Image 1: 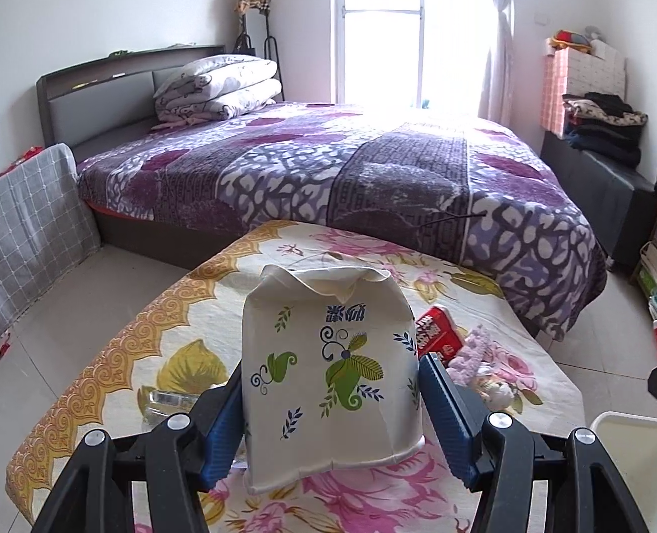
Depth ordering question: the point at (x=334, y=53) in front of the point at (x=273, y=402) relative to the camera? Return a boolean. false
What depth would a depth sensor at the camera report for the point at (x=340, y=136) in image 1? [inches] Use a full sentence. The point at (x=340, y=136) in image 1 sits 34.0 inches from the camera.
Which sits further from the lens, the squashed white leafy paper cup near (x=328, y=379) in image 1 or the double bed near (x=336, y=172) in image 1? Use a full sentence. Of the double bed near (x=336, y=172) in image 1 and the squashed white leafy paper cup near (x=328, y=379) in image 1, the more remote from the camera is the double bed.
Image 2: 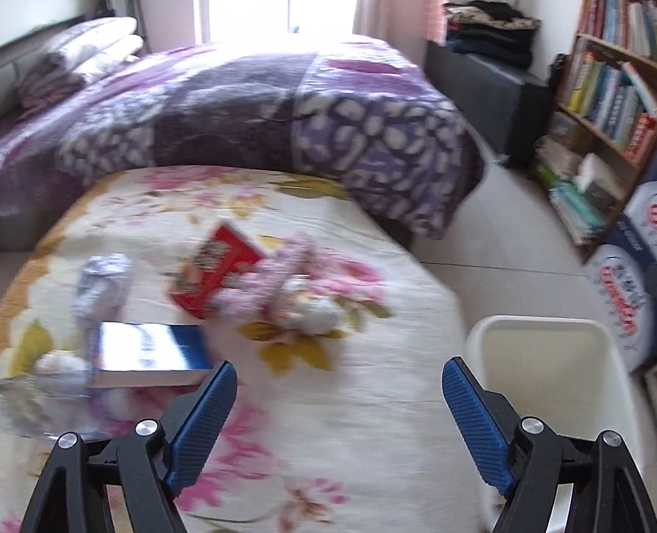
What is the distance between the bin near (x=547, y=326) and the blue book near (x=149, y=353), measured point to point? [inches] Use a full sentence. A straight line from the bin near (x=547, y=326) to the blue book near (x=149, y=353) would be 15.0 inches long.
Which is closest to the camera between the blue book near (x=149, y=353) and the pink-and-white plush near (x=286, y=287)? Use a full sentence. Of the blue book near (x=149, y=353) and the pink-and-white plush near (x=286, y=287), nearest the camera position is the blue book.
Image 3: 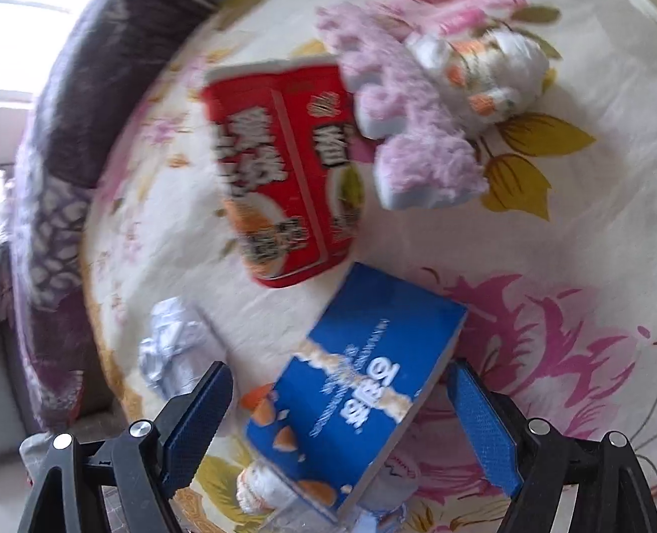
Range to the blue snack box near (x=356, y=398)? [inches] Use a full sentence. Relative to the camera, the blue snack box near (x=356, y=398) sits at a depth of 4.1 inches.
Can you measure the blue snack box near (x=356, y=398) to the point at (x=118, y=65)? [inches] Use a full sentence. The distance separating the blue snack box near (x=356, y=398) and the point at (x=118, y=65) is roughly 14.5 inches.
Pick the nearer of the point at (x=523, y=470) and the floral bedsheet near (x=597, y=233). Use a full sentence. Between the point at (x=523, y=470) and the floral bedsheet near (x=597, y=233), the one more in the foreground is the point at (x=523, y=470).
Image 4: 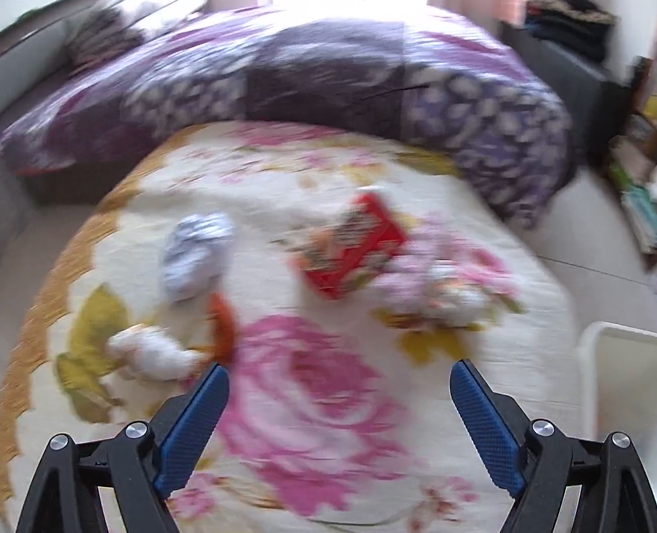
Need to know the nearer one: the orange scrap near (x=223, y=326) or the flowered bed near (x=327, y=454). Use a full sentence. Comparing the orange scrap near (x=223, y=326) with the flowered bed near (x=327, y=454), the nearer to the camera is the flowered bed.
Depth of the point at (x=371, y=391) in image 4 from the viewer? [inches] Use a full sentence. The distance between the camera and the point at (x=371, y=391) in image 4 comes out to 8.2 inches.
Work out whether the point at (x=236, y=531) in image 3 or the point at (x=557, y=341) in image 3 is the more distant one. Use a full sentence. Of the point at (x=236, y=531) in image 3 and the point at (x=557, y=341) in image 3, the one sitting further away is the point at (x=236, y=531) in image 3.
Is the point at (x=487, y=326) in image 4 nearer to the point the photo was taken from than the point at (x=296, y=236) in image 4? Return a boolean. true
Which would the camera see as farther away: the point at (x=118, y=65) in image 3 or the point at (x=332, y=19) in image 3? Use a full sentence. Comparing how far the point at (x=118, y=65) in image 3 and the point at (x=332, y=19) in image 3 are from the camera, the farther is the point at (x=118, y=65) in image 3.
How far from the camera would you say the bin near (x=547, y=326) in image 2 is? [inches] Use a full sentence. The bin near (x=547, y=326) in image 2 appears at a camera distance of 10.6 inches.
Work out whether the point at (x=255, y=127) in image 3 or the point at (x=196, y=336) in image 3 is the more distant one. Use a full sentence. Of the point at (x=255, y=127) in image 3 and the point at (x=196, y=336) in image 3, the more distant from the viewpoint is the point at (x=196, y=336) in image 3.
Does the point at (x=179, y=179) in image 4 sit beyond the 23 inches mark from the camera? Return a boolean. false
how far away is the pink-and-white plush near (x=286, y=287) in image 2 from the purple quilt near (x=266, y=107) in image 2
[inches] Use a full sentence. The pink-and-white plush near (x=286, y=287) in image 2 lies at a distance from the purple quilt near (x=266, y=107) in image 2 of about 13.2 inches.
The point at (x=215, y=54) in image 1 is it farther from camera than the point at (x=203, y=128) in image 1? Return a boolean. true
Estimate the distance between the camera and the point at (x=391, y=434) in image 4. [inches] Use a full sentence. The estimated depth of the point at (x=391, y=434) in image 4 from the camera is 7.4 inches.
